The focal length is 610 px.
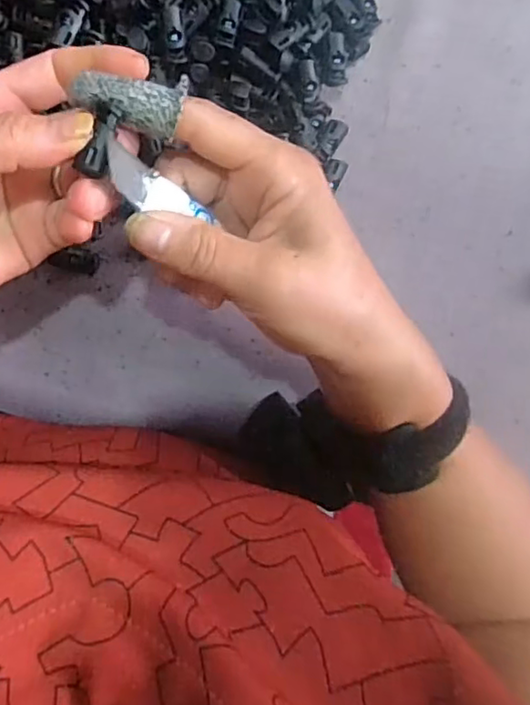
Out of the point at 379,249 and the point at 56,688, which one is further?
the point at 379,249

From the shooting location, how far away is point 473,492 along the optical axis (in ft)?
1.039

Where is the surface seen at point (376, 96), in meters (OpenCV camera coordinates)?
(0.064, -0.153, 0.346)

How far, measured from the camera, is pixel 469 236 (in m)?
0.374

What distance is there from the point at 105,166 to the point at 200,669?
170 millimetres

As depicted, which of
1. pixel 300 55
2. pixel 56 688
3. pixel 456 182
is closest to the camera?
pixel 56 688

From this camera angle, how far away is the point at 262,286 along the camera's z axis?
0.747 ft

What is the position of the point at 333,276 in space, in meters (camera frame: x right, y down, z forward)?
(0.025, -0.032, 0.236)

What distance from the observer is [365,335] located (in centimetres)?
25.0

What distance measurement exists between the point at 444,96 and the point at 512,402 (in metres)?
0.192

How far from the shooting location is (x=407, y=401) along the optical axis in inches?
11.01

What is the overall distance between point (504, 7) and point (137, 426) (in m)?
0.323

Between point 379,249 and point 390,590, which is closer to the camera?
point 390,590

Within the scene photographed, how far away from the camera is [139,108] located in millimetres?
214

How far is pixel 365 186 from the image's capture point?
14.13 inches

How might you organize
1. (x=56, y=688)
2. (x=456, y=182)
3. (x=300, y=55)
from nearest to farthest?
1. (x=56, y=688)
2. (x=300, y=55)
3. (x=456, y=182)

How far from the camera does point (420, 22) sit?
34.1 cm

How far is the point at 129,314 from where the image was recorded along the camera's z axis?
352 millimetres

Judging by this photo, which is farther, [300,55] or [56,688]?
[300,55]

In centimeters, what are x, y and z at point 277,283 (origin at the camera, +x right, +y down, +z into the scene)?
(0.4, -2.9, 22.8)

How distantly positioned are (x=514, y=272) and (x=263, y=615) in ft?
0.837

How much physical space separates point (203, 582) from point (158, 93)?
7.21 inches

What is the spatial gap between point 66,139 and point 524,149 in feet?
0.916
